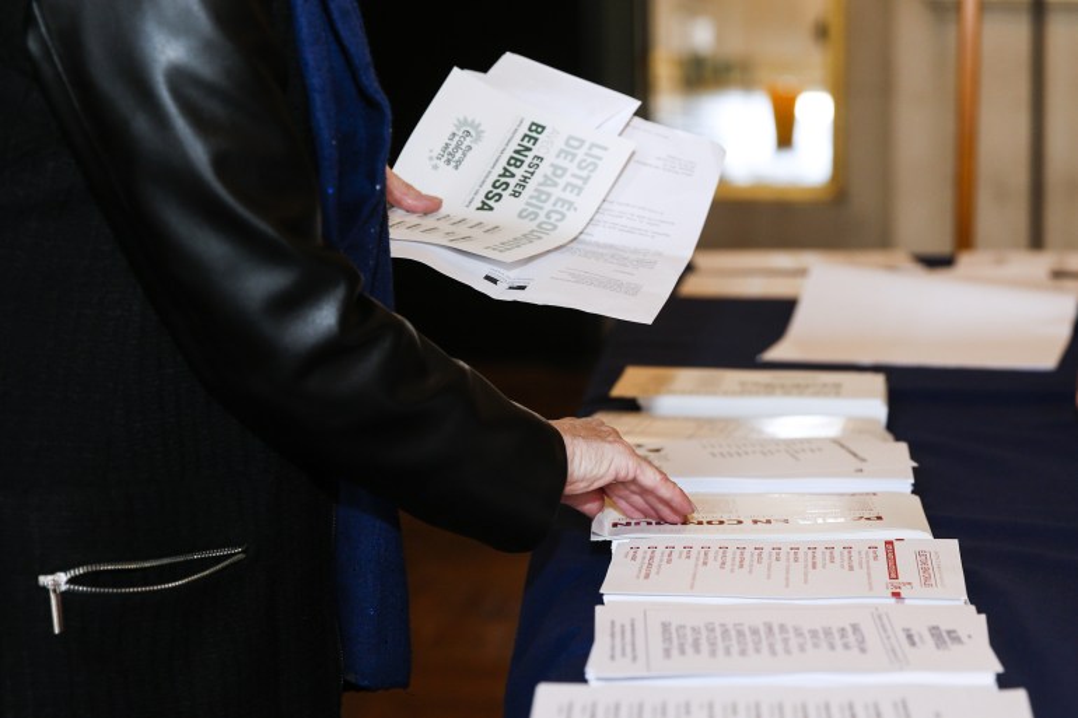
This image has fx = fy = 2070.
**Which is the more faraway one, the point at <595, 207> or the metal zipper?**
The point at <595, 207>

**the point at <528, 228> further from lens than the ballot paper seen at <791, 644>
Reply YES or NO.**
YES

**What's the depth of the point at <510, 275> in this frame?**
1.36 metres

**Distance from the metal zipper seen at <67, 585> to the ballot paper seen at <791, 644>?**
0.39 metres

